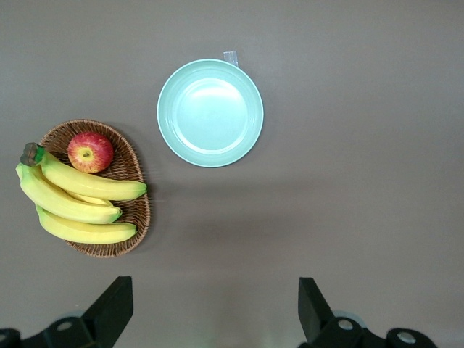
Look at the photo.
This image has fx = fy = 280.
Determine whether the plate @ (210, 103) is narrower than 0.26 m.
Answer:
yes
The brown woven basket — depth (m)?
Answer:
0.553
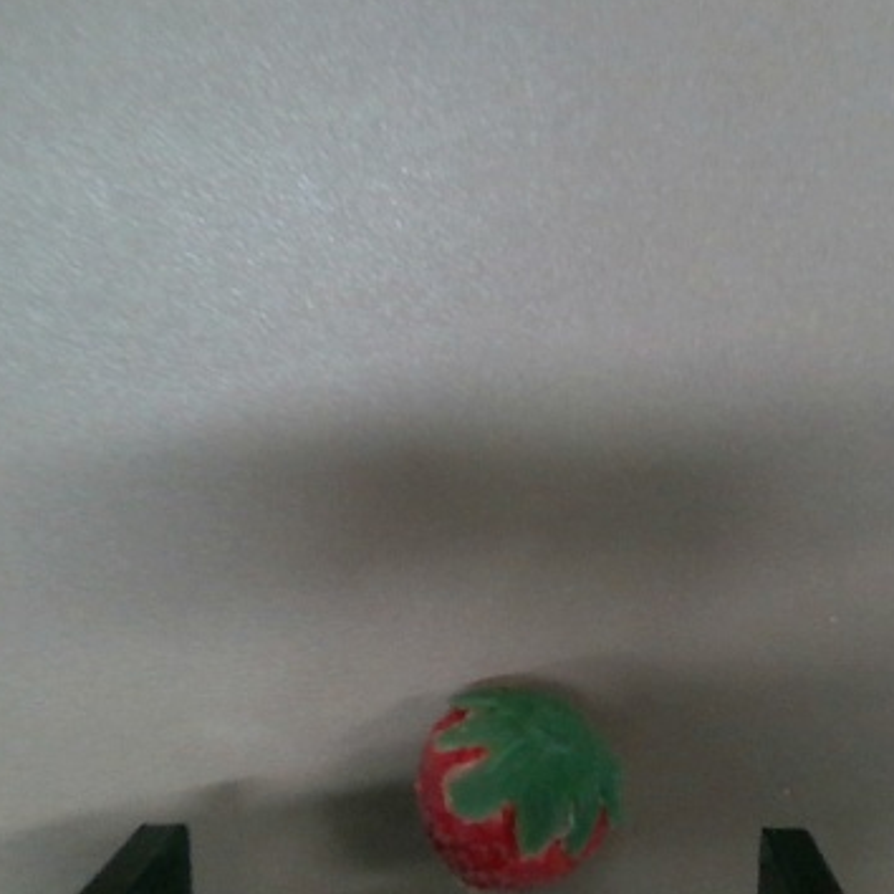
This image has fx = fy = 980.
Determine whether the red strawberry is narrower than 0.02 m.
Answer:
no
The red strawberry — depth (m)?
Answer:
0.145
